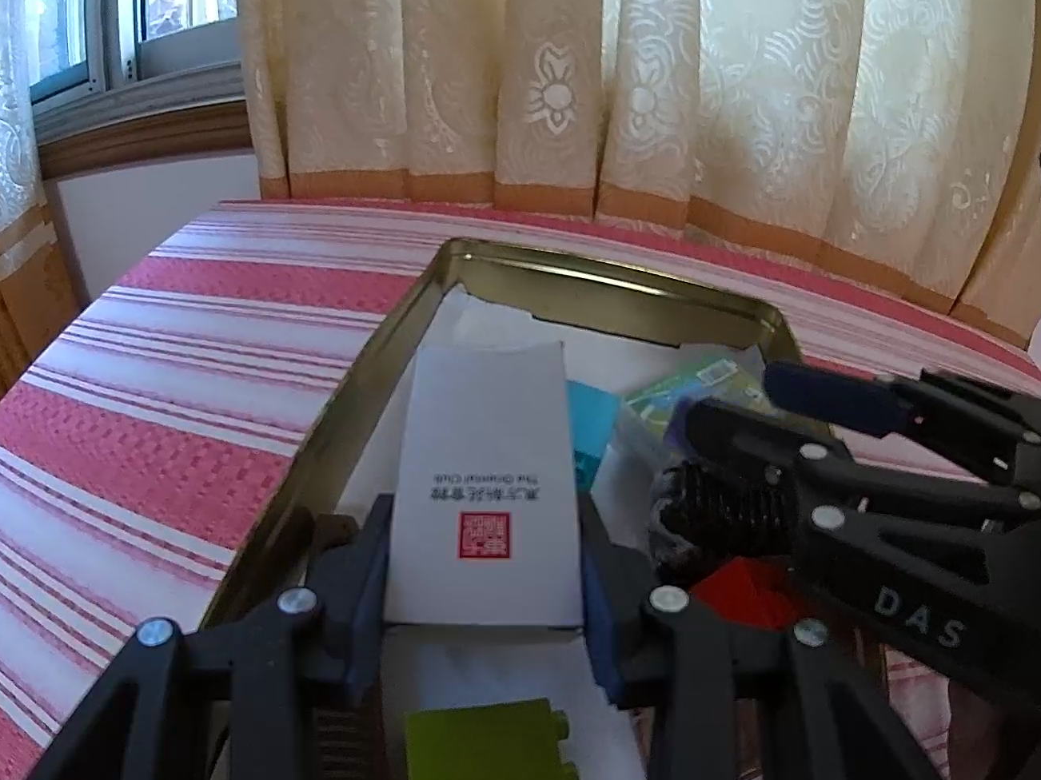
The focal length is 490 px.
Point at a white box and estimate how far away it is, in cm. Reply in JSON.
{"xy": [485, 539], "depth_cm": 9.8}
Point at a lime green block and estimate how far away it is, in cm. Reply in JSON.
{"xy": [476, 763], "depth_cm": 9.3}
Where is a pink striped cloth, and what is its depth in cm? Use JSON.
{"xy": [103, 500], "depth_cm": 17.5}
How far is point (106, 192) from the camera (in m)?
0.498
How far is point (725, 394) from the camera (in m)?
0.207
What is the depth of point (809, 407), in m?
0.143
